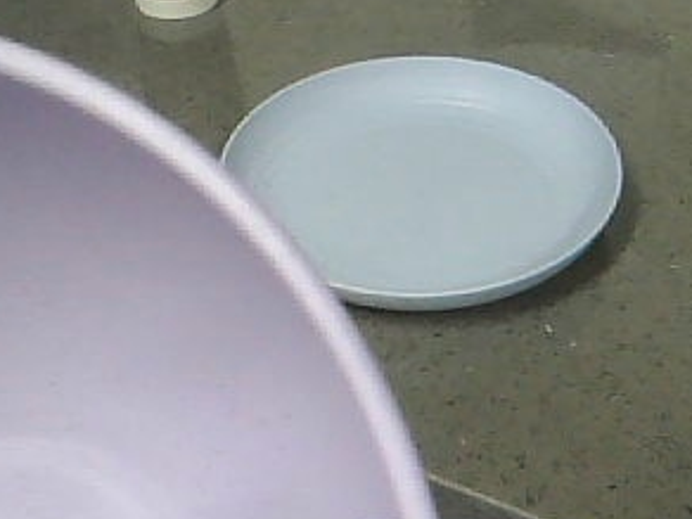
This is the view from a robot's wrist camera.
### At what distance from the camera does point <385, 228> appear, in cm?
Approximately 63.3 centimetres

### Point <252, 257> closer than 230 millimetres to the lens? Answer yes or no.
Yes

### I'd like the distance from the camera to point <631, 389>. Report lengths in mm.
Approximately 540 millimetres

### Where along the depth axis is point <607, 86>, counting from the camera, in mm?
Approximately 738 millimetres

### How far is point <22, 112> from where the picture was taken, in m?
Approximately 0.136 metres

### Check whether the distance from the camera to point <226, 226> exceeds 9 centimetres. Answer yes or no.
Yes

